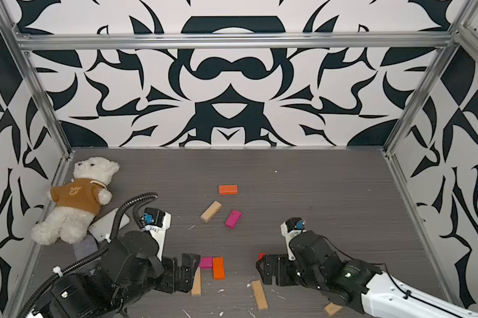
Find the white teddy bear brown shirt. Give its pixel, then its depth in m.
(76, 200), 0.997 m
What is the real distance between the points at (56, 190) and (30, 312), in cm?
64.0
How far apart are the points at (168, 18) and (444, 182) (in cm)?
91.3
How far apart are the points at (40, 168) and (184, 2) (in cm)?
68.5
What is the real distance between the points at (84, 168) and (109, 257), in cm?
62.5
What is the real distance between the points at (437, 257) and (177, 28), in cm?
101.5
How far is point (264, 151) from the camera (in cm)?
126.9
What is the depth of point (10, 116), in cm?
95.0
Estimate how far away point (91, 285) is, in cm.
50.9
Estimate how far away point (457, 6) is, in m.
0.89
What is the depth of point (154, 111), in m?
1.16
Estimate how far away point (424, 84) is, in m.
1.05
